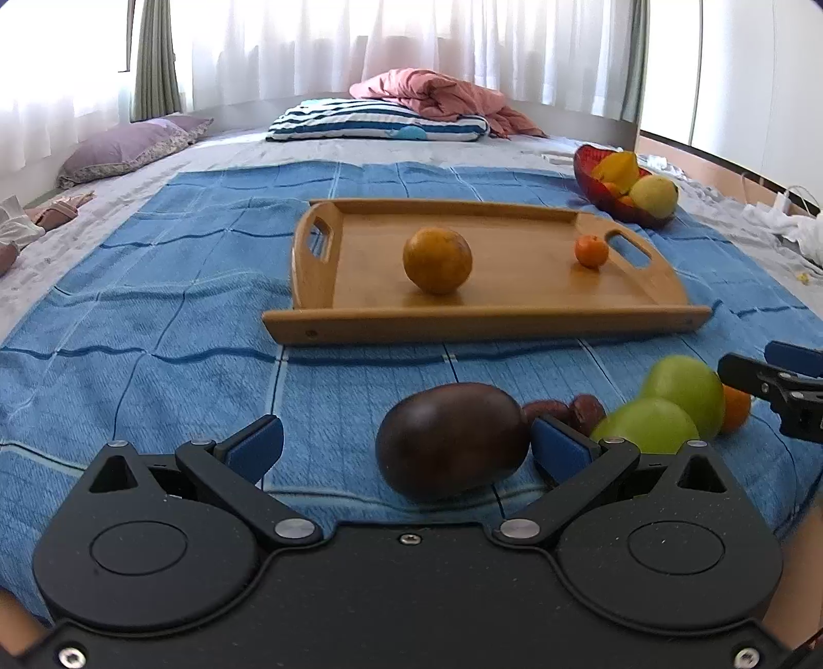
(1) Which way should I push the dark brown fruit at (453, 442) to get it closer to the small tangerine at (590, 251): left or right, from the camera's view?
Solution: right
(2) If things can only be pushed rightward in the camera's view, which of the dark brown fruit at (453, 442) or the small tangerine at (590, 251) should be pushed to widen the gap between them?
Solution: the small tangerine
(3) A rangefinder aimed at the small tangerine at (590, 251) accidentally measured the dark brown fruit at (453, 442) instead. Is the resulting reading for the small tangerine at (590, 251) too high or too low?
Solution: too low
